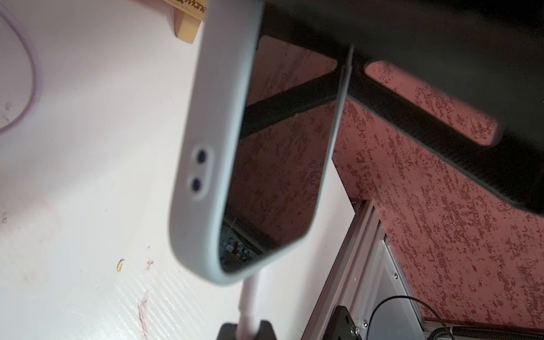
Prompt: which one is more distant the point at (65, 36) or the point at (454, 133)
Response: The point at (65, 36).

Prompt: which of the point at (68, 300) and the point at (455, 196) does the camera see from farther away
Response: The point at (455, 196).

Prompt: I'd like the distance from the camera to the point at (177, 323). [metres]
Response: 0.23 m.

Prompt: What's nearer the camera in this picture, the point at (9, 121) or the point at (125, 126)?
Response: The point at (9, 121).

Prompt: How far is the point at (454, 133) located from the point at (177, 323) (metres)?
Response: 0.22 m.

